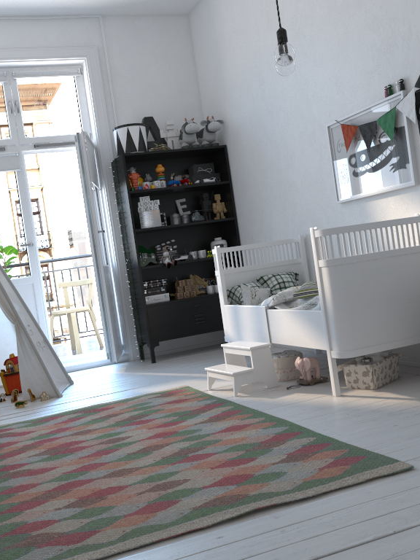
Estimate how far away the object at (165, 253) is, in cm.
547.5
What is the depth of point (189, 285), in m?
5.44
